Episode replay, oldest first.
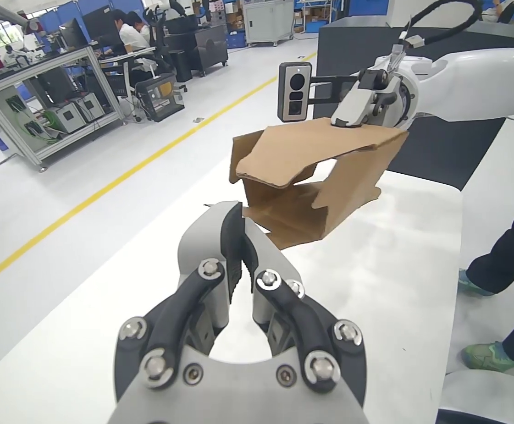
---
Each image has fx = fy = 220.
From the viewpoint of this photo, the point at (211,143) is 2.1 metres away.
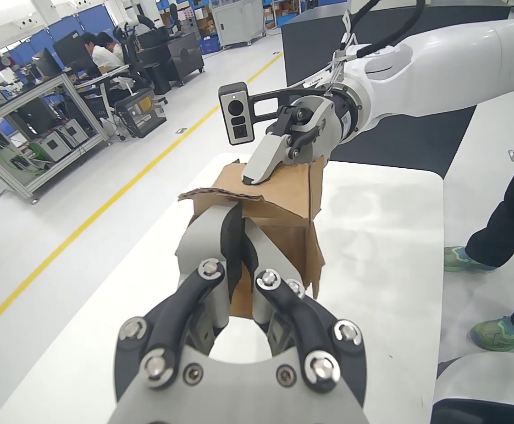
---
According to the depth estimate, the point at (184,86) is 3.8 metres from the camera.
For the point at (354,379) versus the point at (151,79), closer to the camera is the point at (354,379).
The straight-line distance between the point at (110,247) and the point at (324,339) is 1.8 metres.
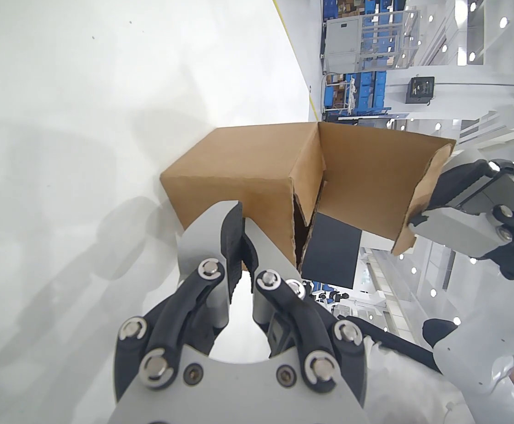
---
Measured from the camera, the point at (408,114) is 6.8 metres away.
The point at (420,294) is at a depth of 6.9 metres.
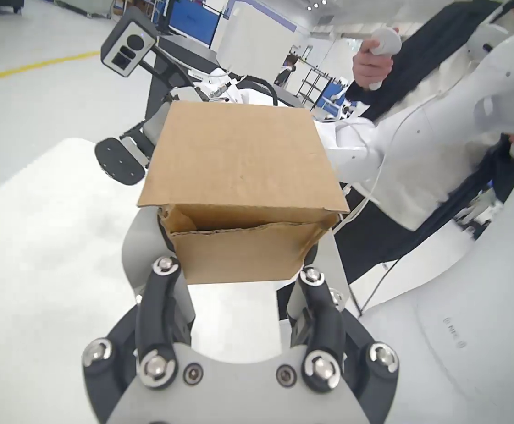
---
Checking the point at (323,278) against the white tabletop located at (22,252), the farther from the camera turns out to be the white tabletop located at (22,252).
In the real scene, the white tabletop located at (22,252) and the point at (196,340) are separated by 0.3 metres, point to point.
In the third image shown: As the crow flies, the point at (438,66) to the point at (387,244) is 7.8 metres.
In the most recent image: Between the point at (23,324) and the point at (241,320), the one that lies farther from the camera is the point at (241,320).
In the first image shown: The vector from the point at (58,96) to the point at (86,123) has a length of 0.7 metres.
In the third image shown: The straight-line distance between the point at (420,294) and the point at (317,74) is 7.0 metres.
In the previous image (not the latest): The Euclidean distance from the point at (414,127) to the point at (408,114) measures 1.0 metres.
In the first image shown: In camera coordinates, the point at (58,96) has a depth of 2.5 metres.
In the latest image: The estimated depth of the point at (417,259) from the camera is 2.9 metres.
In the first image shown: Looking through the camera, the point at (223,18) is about 6.1 metres away.
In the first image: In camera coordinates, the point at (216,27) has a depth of 3.8 metres.
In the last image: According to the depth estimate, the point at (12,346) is 0.2 metres from the camera.
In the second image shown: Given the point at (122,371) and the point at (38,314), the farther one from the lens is the point at (38,314).
